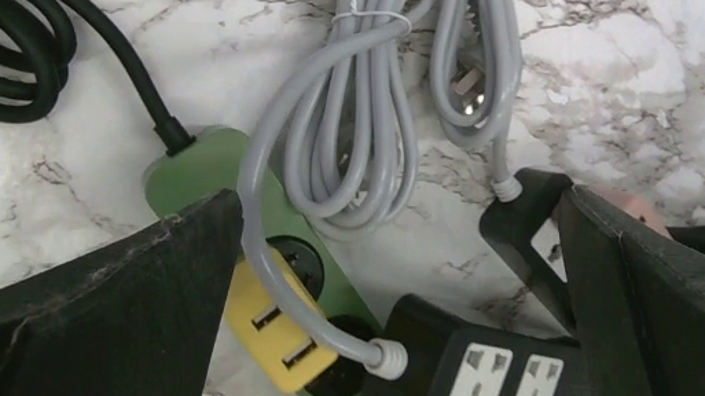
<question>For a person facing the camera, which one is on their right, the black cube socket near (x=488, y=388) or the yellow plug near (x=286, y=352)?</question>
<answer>the yellow plug</answer>
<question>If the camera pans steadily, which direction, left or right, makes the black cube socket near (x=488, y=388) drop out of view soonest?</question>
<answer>left</answer>
